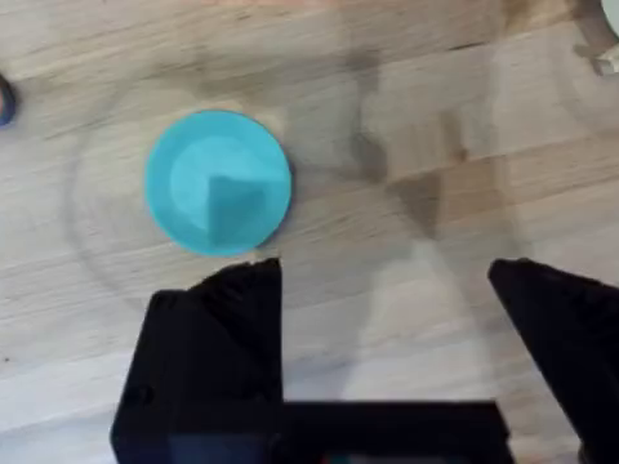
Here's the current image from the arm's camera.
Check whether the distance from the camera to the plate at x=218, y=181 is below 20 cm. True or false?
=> false
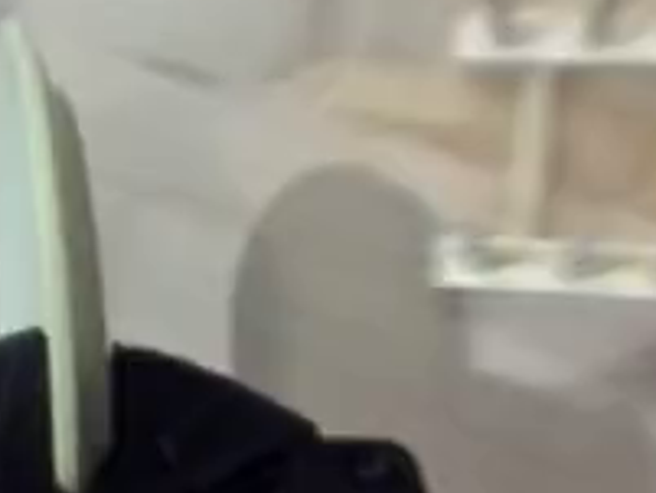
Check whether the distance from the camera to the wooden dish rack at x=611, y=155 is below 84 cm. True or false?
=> true
